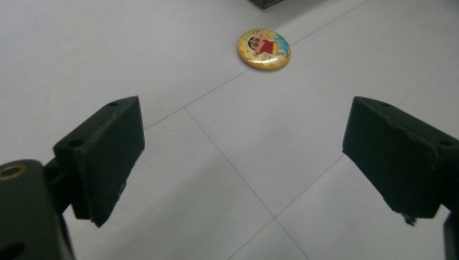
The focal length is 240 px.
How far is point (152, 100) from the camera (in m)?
0.163
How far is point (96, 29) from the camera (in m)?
0.196
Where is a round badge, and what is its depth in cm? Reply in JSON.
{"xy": [263, 47], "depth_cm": 18.6}
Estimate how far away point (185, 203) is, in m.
0.130
